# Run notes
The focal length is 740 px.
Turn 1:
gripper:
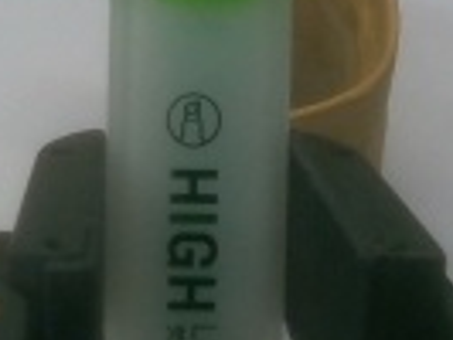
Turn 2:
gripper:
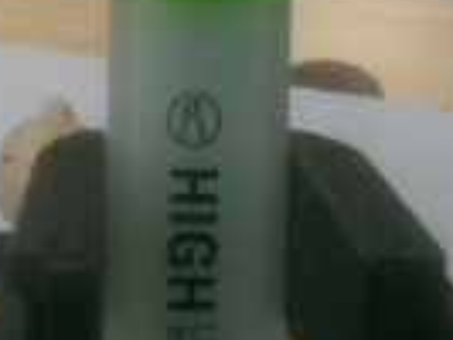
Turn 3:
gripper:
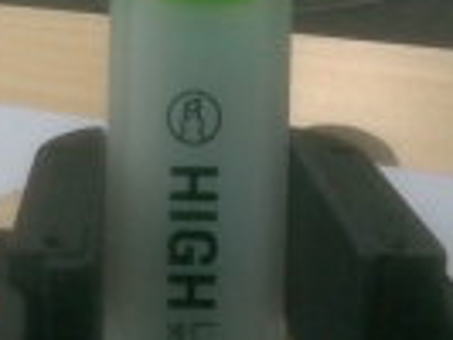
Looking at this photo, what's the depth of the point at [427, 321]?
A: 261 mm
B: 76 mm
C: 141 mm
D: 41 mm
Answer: B
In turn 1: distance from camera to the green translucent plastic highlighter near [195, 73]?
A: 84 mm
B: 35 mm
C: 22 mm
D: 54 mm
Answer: A
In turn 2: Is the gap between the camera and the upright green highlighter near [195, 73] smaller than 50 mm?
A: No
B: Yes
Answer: A
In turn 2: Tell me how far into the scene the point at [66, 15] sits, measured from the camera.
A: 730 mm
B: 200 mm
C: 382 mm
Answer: C
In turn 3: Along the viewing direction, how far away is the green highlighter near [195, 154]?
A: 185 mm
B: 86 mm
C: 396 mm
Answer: B
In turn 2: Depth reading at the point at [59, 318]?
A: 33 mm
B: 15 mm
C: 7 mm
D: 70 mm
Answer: D
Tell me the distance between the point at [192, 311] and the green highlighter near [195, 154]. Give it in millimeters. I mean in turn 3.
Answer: 18 mm
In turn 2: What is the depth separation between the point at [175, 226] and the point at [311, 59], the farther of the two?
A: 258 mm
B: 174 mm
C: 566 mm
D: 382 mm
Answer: A
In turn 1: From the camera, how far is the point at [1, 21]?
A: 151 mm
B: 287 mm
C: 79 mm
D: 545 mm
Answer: B
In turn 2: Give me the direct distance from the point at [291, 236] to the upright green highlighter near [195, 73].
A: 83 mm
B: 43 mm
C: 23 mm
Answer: C
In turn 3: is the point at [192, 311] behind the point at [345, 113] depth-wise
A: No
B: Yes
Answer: A
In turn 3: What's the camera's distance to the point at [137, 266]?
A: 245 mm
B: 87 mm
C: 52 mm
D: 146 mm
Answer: B
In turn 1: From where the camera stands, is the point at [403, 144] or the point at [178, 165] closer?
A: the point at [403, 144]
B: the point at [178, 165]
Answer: B
